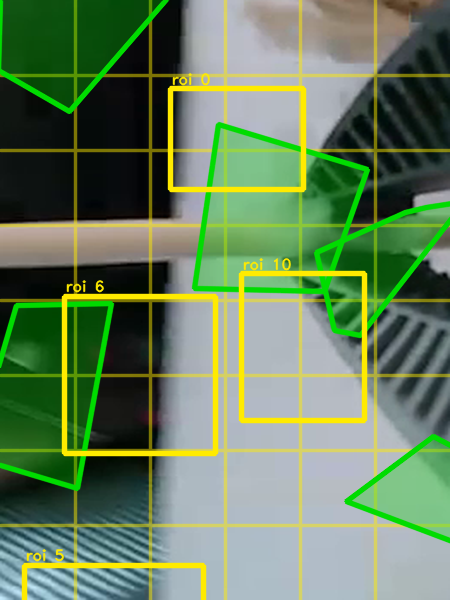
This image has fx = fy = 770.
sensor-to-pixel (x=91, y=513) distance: 111.4cm
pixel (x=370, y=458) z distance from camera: 43.5cm
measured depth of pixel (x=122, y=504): 114.9cm
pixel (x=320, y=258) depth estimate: 12.5cm
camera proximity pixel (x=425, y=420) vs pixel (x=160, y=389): pixel (x=425, y=420)
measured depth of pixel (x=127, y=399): 131.5cm
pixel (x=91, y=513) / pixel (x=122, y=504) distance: 5.2cm
